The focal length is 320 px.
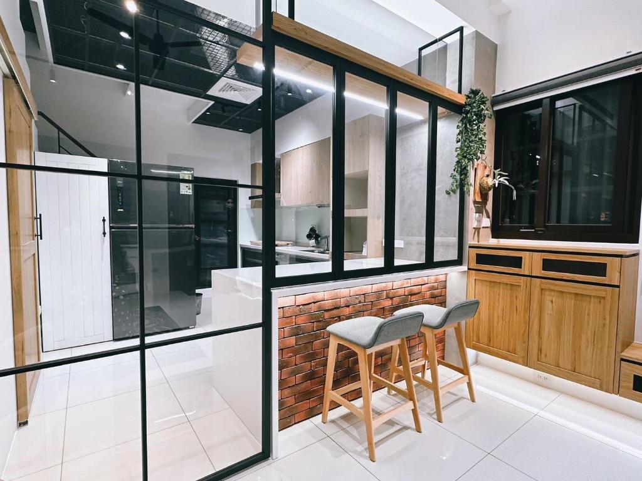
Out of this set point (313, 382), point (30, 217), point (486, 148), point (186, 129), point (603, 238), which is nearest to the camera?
point (30, 217)

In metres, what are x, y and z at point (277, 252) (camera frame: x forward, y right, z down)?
(2.12, -0.29, 0.08)

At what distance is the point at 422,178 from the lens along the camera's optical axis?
3068 millimetres

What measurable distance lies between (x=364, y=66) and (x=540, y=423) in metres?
3.01

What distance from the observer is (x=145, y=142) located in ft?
5.36

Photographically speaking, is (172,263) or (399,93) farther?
(399,93)

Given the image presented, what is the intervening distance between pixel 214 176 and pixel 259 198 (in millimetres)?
287

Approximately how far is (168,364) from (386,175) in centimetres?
209

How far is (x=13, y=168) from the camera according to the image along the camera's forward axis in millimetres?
1324

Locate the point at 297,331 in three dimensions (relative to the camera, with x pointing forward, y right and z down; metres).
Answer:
(2.37, -0.17, 0.67)

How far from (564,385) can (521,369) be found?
1.09ft

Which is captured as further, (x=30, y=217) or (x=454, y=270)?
(x=454, y=270)

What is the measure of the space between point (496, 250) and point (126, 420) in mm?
3220

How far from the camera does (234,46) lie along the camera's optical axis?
1.85 metres

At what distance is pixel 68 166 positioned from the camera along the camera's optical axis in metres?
1.40

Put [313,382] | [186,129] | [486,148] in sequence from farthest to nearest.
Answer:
1. [486,148]
2. [313,382]
3. [186,129]

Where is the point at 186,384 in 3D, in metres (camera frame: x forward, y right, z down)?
(2.03, -0.84, 0.91)

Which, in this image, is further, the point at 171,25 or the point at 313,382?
the point at 313,382

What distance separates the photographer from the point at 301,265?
2439mm

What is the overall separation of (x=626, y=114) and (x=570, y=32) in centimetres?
93

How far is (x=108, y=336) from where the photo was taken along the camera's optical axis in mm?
1523

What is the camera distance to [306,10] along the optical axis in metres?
2.29

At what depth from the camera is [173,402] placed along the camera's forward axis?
195 centimetres
